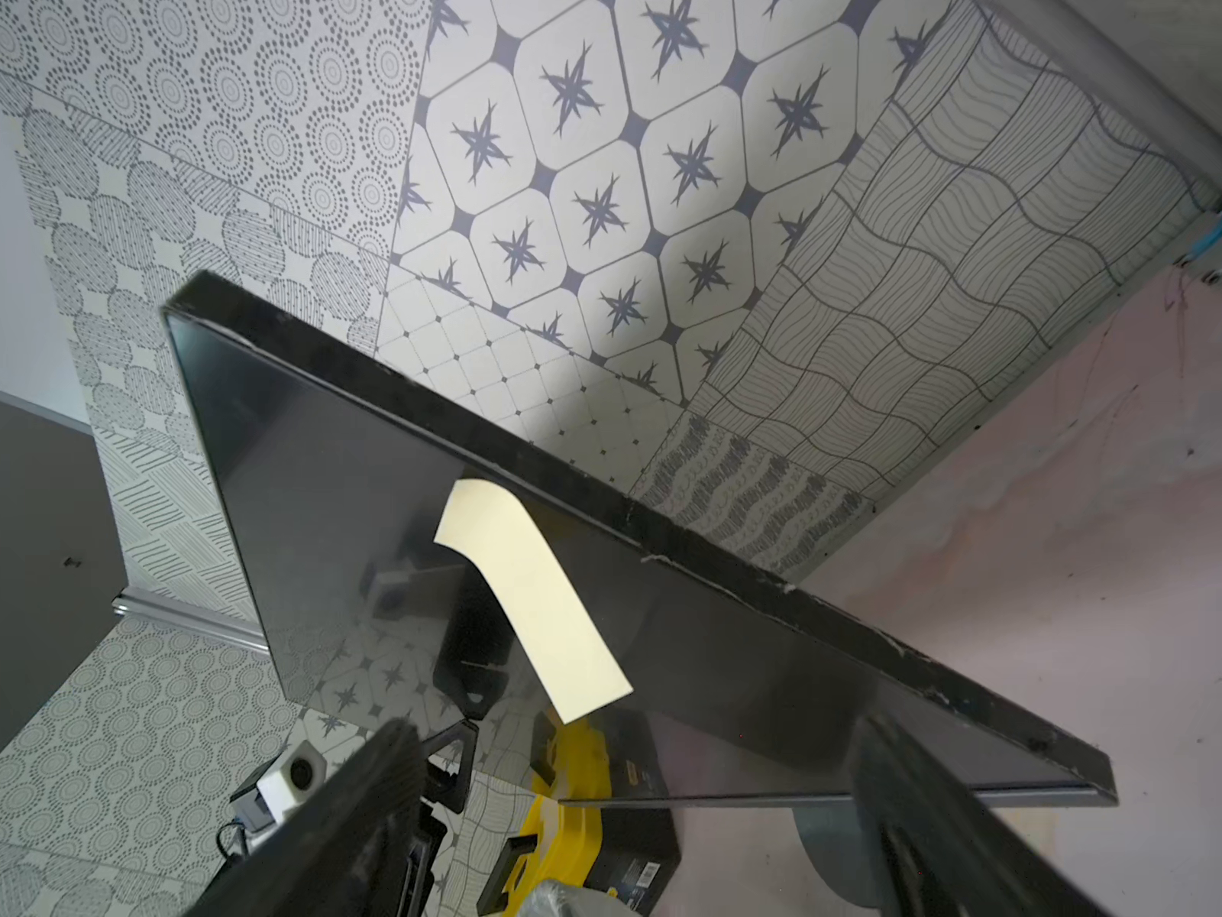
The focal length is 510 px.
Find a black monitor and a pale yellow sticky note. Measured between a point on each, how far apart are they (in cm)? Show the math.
Black monitor: at (338, 450), depth ≈ 15.5 cm
Pale yellow sticky note: at (486, 526), depth ≈ 16.2 cm
Difference across the image ≈ 4.8 cm
Depth difference = 16.2 - 15.5 = 0.7 cm
Straight-line distance = sqrt(difference across the image^2 + depth difference^2) = sqrt(4.8^2 + 0.7^2) = 4.9 cm
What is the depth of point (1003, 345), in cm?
50.7
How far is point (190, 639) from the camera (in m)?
0.933
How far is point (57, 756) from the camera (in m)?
0.769
